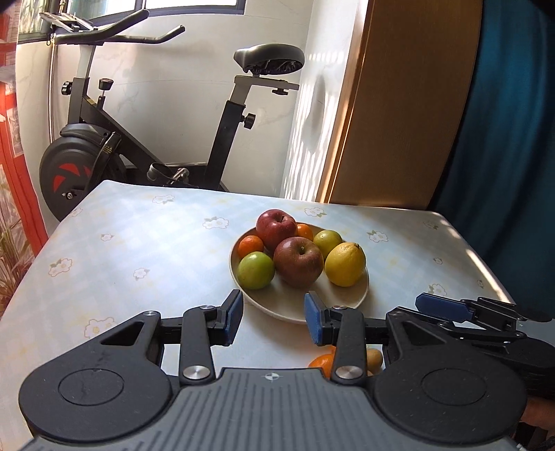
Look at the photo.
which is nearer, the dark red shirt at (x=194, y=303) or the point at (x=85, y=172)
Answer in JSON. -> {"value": null}
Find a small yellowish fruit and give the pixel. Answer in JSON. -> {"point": [375, 357]}
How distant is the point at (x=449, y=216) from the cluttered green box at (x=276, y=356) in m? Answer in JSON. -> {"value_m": null}
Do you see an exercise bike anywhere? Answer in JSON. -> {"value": true}
